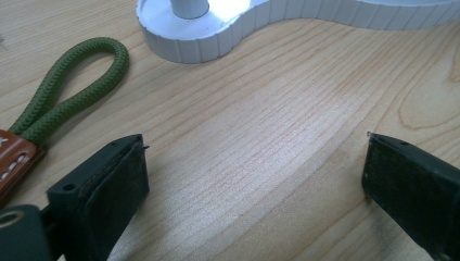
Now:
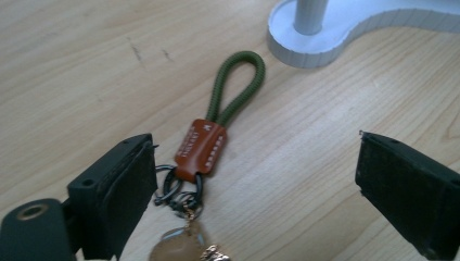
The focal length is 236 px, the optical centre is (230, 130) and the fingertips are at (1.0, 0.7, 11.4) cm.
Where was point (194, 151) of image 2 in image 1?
out of view
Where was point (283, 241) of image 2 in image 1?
out of view
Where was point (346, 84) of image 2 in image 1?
[237, 84]
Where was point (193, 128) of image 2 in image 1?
out of view
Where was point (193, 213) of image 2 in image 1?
out of view
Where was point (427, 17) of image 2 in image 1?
[341, 7]
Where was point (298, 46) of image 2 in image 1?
[171, 31]
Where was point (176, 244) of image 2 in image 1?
out of view
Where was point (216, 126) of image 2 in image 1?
[18, 141]
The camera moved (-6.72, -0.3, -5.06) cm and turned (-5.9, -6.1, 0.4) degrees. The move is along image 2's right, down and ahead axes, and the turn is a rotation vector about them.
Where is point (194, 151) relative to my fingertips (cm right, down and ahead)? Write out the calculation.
Match in image 1: out of view, so can't triangulate
Depth by eye: about 14.8 cm
Right of the camera = (x - centre x) * depth / focal length = (194 - 230) * 14.8 / 236 = -2.3 cm
Down from the camera = (y - centre y) * depth / focal length = (151 - 130) * 14.8 / 236 = 1.3 cm
Offset = (right, down, depth) - fingertips = (-2.3, 1.3, 14.8) - (1.0, 0.7, 11.4) = (-3.3, 0.6, 3.4) cm
Would the fingertips close on that exact spot? no
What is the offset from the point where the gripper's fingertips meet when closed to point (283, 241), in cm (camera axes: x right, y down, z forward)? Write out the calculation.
Match in image 1: out of view, so can't triangulate
Depth by eye: about 13.5 cm
Right of the camera = (x - centre x) * depth / focal length = (283 - 230) * 13.5 / 236 = 3.0 cm
Down from the camera = (y - centre y) * depth / focal length = (241 - 130) * 13.5 / 236 = 6.3 cm
Offset = (right, down, depth) - fingertips = (3.0, 6.3, 13.5) - (1.0, 0.7, 11.4) = (2.0, 5.6, 2.1) cm
Would the fingertips close on that exact spot? no
